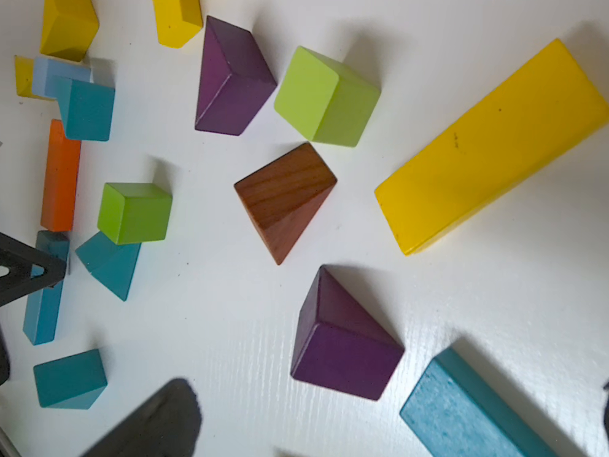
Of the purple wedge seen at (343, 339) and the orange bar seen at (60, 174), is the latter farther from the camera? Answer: Yes
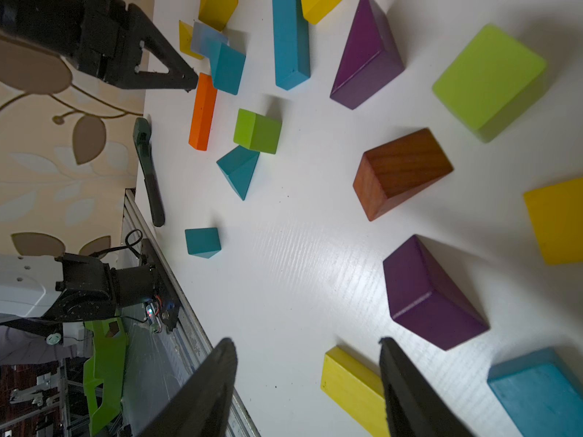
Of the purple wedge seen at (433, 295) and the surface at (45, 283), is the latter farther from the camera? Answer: Yes
